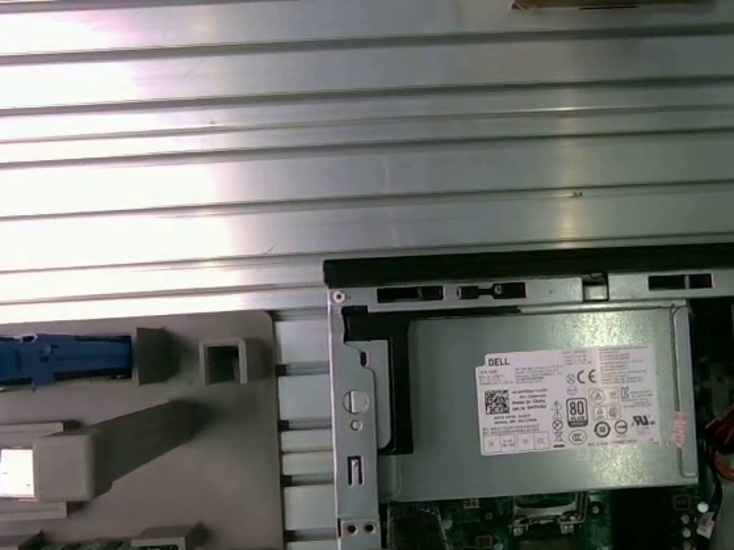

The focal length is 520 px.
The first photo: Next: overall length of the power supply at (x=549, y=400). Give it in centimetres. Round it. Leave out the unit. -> 12
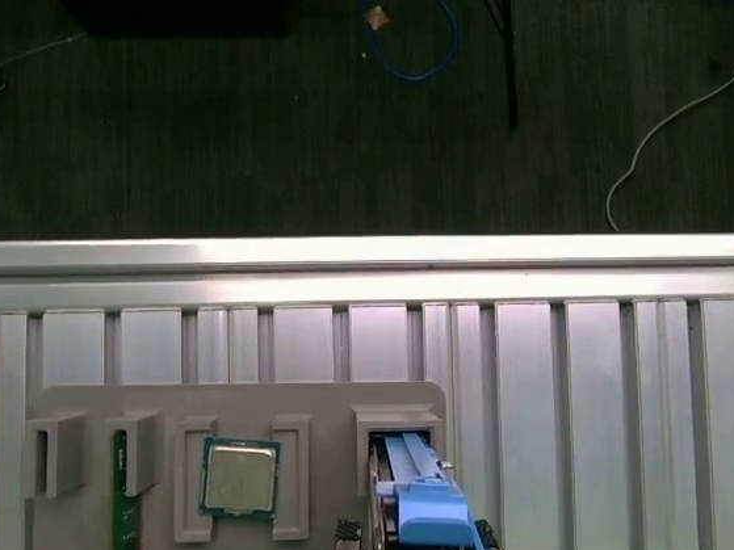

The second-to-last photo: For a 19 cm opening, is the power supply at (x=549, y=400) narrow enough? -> yes
